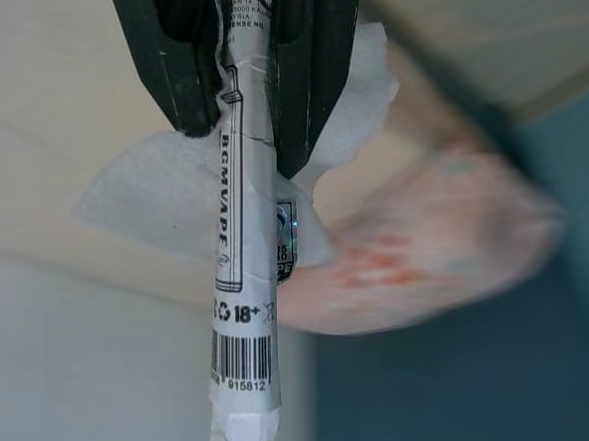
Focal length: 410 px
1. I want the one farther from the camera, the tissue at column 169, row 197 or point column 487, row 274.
Point column 487, row 274, I'd say.
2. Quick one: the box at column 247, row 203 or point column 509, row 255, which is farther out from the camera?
That would be point column 509, row 255.
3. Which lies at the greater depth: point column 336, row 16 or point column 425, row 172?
The farther one is point column 425, row 172.
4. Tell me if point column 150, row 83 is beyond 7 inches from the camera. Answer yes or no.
no
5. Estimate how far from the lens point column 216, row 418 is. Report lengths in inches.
Around 3.0 inches.
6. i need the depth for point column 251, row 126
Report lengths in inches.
It's 3.0 inches away.
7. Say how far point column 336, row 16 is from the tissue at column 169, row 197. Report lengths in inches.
2.3 inches or so.
